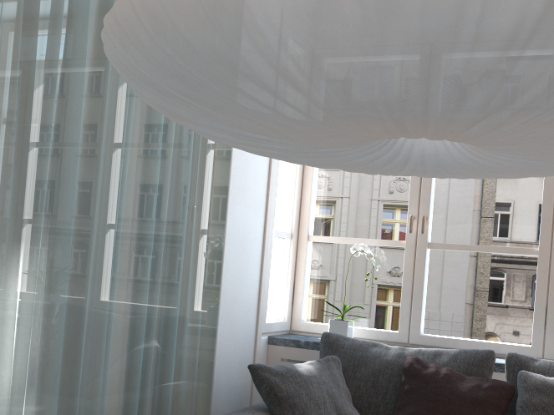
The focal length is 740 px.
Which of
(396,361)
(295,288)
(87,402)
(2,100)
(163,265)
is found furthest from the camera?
(295,288)

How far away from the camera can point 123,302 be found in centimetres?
266

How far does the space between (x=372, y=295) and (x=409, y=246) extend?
58866 mm

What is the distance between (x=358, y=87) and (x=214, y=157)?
2.07 meters

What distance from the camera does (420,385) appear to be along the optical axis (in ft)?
10.4

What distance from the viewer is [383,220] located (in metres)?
62.6

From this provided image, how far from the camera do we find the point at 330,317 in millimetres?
63248

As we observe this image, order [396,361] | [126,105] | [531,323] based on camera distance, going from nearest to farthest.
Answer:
[126,105]
[396,361]
[531,323]

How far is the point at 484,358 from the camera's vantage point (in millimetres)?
3278

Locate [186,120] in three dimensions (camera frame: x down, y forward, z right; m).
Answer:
(-0.20, 1.75, -0.21)

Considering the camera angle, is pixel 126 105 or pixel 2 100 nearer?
pixel 2 100

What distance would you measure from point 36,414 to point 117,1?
55.2 inches

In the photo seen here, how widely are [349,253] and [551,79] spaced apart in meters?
62.7

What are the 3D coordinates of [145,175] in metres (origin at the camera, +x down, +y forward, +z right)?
(-0.12, 2.78, -0.49)

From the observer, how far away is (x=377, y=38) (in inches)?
45.0

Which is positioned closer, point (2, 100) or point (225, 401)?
point (2, 100)

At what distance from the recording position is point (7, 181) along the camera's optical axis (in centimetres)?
210

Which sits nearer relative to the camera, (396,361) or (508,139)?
(508,139)

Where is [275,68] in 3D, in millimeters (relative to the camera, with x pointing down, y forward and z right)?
(-235, 1279, -3)

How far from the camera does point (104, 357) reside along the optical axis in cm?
256

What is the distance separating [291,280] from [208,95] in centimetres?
285

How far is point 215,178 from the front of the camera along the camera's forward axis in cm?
331

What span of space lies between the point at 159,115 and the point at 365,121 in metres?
1.58
